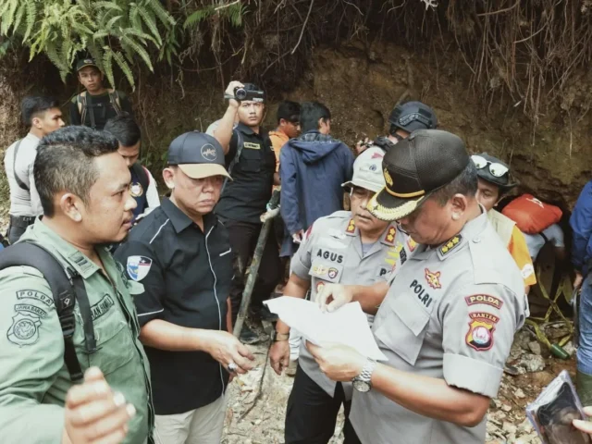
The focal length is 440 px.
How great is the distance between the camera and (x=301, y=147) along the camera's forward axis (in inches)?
162

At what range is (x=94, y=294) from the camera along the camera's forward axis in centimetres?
148

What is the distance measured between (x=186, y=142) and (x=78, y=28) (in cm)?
312

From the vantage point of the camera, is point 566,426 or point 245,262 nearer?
point 566,426

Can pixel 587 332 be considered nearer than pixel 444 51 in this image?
Yes

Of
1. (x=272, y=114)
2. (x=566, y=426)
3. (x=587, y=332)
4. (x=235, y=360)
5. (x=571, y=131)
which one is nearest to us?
(x=566, y=426)

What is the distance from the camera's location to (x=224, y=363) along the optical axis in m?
1.90

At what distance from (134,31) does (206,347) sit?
3.91m

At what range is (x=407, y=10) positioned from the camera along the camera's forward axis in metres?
4.59

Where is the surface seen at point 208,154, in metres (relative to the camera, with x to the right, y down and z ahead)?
(-0.49, -0.38, 2.44)

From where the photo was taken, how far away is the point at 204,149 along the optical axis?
7.95ft

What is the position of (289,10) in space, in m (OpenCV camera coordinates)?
(-0.07, -2.38, 4.93)

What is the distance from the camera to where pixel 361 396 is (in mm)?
1972

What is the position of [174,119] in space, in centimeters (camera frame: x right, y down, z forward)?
(-169, -142, 607)

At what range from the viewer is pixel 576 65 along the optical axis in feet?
13.5

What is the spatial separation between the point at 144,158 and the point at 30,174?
2.28m

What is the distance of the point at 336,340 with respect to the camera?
161cm

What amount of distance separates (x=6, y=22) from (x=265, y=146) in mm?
2972

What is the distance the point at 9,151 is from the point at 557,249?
5270 mm

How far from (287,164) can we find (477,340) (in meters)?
2.92

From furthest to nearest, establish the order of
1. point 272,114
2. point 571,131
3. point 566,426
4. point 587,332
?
point 272,114
point 571,131
point 587,332
point 566,426

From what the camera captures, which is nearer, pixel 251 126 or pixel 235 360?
pixel 235 360

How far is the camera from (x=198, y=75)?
5.84 metres
